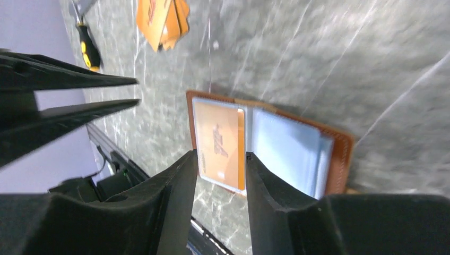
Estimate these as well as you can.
If this photo were printed on thin paper and viewed from the front, which side would the brown card holder @ column 344, row 140 be on, left or right?
Options: right | left
right
If you stood in front of the camera, facing it, which way, left or right, would you turn your head to look straight at the yellow-handled screwdriver @ column 89, row 51?
Options: left | right
right
On which side of the yellow-handled screwdriver @ column 89, row 51, right or left as the camera sees it, should a brace go so it doesn't tip when the gripper pulls it sideways?
Options: left | right
right
